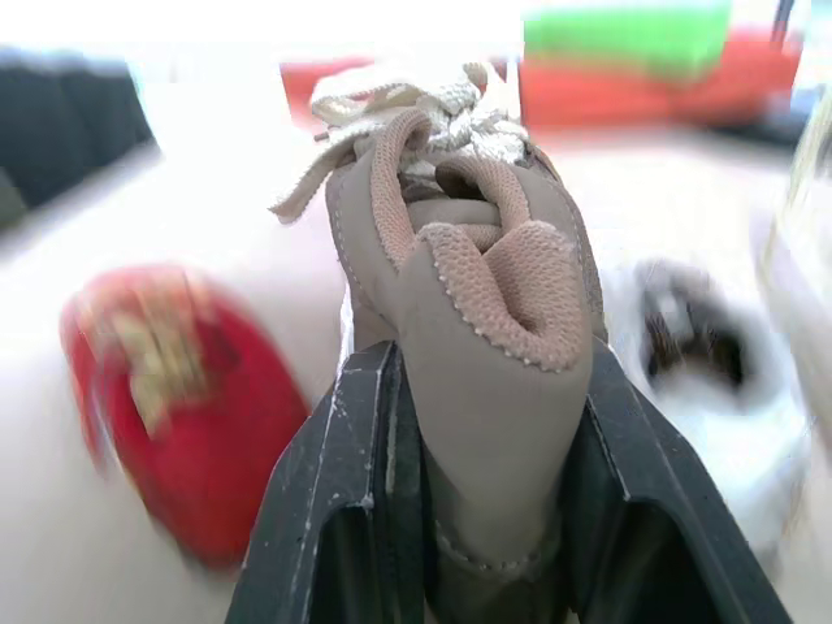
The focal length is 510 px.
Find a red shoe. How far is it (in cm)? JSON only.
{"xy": [180, 380], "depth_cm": 14.4}
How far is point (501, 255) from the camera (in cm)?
7.1
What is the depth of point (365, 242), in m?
0.09
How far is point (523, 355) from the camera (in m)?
0.06
